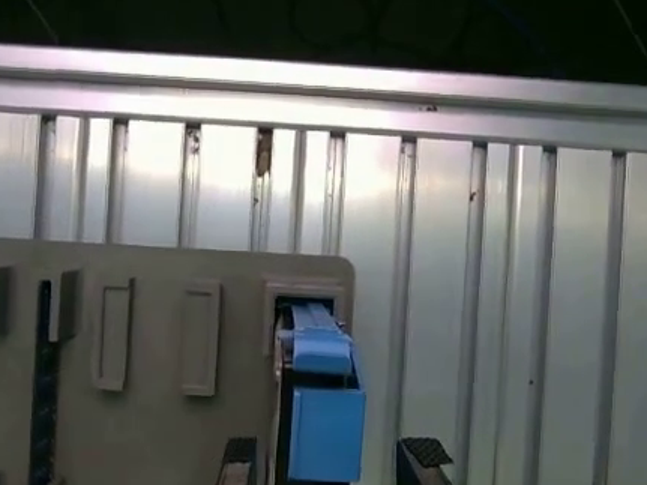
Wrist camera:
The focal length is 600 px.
I'd like to know the distance between point 377,380 and point 219,334. Give it in m. Just the number.
0.091

Which of point 59,198 and point 353,419 is the camera farther from?
point 59,198

How much distance lies between point 59,198 and point 2,421, point to point (m)? Just the number.
0.123

I need to know if point 377,380 is closer than 0.6 metres to the camera. Answer yes or no.
Yes

What is the distance between the camera and point 325,83 (m)? Just the number.
0.329

Is the gap between the camera and point 2,421 smaller than 0.77 metres? Answer yes or no.
Yes

Along the viewing direction, how far away is point 219,334 (m)? Just the number.
0.313

